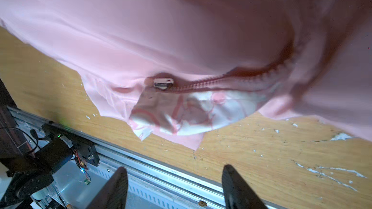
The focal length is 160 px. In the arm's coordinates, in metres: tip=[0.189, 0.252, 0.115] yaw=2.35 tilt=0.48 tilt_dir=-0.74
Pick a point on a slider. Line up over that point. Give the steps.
Slider: at (163, 84)
Spot straight below the gripper: (216, 86)
Error right in the image: about -0.030 m
Error up in the image: about 0.025 m
Image right, in the arm's axes = (cos(yaw), sin(yaw)) = (cos(2.35), sin(2.35)) = (-0.703, 0.711)
Image up, in the arm's axes = (-sin(yaw), cos(yaw)) = (-0.711, -0.703)
Move = error right * image right + error up * image up = -0.030 * (-0.703, 0.711) + 0.025 * (-0.711, -0.703) = (0.003, -0.039) m
Target = tip + move = (0.189, 0.252) + (0.003, -0.039) = (0.192, 0.213) m
Length of the move = sqrt(0.003^2 + (-0.039)^2) = 0.039 m
Lined up before moving (within 0.02 m)? 0.039 >= 0.02, so no
